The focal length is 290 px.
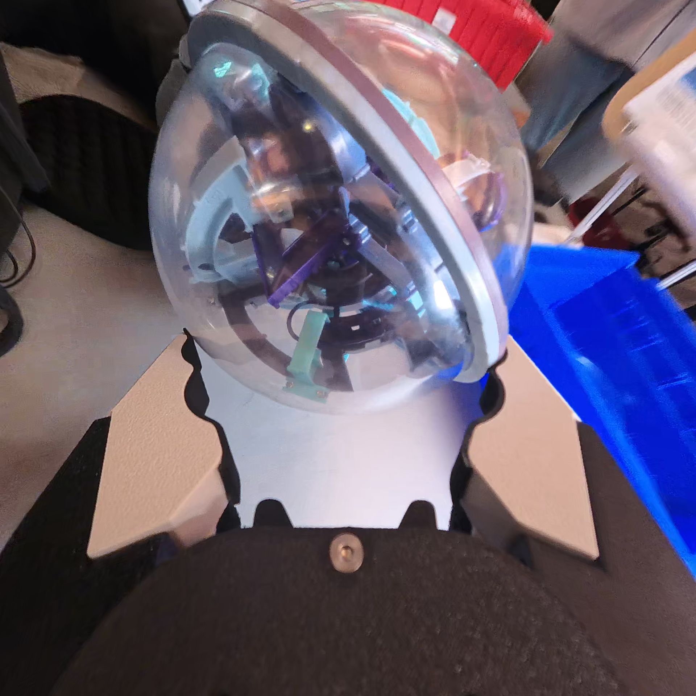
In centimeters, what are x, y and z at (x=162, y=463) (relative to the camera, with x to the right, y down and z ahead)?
(-4.3, 2.7, 6.8)

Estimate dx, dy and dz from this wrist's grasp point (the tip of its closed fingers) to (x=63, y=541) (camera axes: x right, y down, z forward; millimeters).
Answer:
(-53, 50, -98)

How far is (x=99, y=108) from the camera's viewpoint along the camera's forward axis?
0.279 metres

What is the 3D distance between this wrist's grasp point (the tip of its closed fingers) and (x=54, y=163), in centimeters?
29.0

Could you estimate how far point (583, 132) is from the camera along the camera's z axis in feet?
2.593

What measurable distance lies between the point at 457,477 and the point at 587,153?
3.662 feet

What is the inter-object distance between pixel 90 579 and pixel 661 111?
0.588 meters

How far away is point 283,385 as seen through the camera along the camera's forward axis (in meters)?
0.117

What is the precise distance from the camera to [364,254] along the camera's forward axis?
0.088m

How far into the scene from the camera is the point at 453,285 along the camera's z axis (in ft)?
0.273

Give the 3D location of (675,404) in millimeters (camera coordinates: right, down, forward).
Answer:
(350, 60, 312)

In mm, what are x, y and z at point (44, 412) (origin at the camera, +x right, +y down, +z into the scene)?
(-191, 41, 184)

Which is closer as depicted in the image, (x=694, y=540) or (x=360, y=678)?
(x=360, y=678)

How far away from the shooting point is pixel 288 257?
0.307ft

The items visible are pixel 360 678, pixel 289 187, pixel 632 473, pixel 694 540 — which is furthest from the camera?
pixel 694 540

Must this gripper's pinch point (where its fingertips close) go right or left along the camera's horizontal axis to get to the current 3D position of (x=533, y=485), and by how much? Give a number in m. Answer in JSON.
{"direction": "right", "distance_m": 0.041}

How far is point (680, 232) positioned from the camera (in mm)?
1541

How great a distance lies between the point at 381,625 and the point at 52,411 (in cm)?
24.1

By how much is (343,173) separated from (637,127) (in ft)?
1.572

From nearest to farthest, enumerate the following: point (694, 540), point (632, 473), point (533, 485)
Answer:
point (533, 485) → point (632, 473) → point (694, 540)

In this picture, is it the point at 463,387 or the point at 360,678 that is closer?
the point at 360,678

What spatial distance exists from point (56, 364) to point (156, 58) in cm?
30.1

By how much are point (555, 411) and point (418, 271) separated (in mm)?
56

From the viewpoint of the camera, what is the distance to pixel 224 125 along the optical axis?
8.6 centimetres

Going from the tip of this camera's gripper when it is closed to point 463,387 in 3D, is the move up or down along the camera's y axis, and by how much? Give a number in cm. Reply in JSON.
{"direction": "down", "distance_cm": 5.6}

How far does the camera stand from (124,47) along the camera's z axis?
0.283 m
